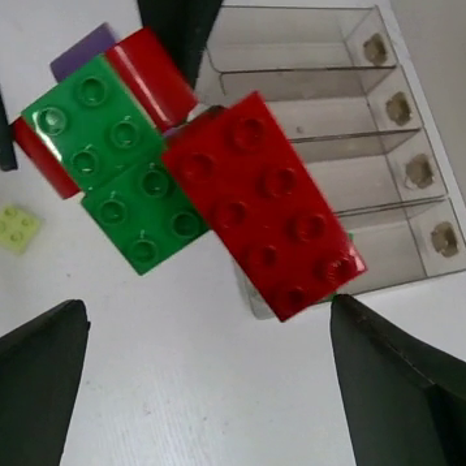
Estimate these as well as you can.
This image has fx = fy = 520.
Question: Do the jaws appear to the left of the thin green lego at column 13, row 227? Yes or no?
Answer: No

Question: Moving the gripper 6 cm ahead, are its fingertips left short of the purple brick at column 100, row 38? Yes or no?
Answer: Yes

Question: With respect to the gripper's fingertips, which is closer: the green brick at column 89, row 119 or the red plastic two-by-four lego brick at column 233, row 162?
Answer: The red plastic two-by-four lego brick

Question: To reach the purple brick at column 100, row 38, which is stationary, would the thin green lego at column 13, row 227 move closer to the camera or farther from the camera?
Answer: Closer

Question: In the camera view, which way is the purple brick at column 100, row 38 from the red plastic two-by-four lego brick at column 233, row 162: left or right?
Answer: Left

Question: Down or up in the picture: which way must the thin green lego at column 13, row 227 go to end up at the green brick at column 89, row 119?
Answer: Up

